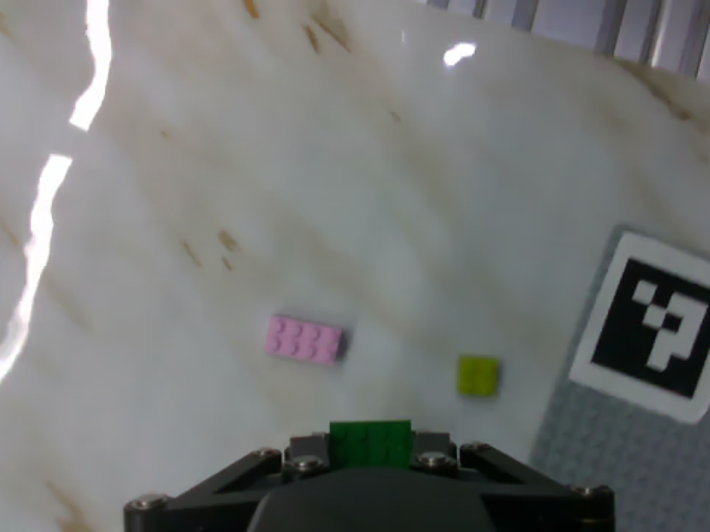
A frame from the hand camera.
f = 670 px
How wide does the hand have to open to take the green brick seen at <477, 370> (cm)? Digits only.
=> 1.8
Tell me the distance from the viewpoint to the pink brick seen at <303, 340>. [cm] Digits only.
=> 29.9
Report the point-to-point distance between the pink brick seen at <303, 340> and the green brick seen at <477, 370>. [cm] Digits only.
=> 8.0
